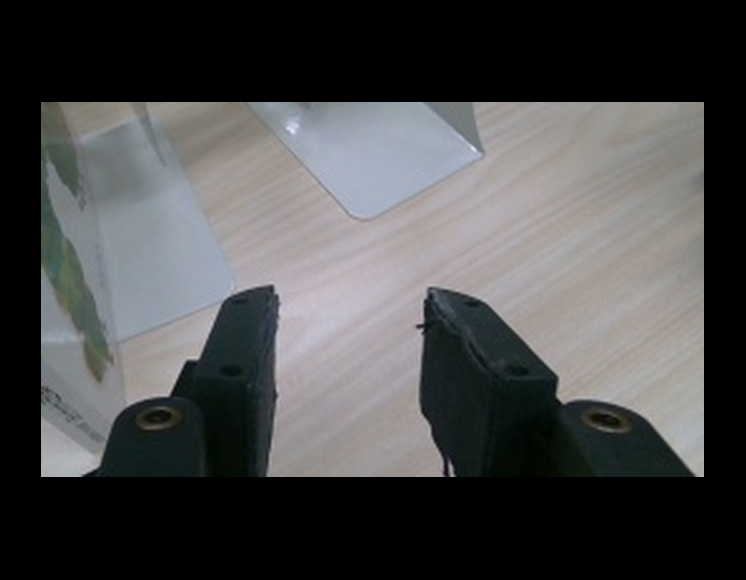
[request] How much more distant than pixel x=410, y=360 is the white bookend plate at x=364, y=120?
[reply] 3.0 in
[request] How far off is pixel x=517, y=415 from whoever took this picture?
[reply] 3.1 in
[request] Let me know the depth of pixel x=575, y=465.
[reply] 2.7 in
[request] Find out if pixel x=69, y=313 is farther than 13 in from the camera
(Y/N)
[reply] N
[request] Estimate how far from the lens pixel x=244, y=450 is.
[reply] 3.0 in
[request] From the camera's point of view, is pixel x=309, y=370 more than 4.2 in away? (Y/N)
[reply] Y
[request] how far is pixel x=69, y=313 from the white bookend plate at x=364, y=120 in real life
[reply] 8.0 in
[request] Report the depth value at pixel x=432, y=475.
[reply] 8.5 in
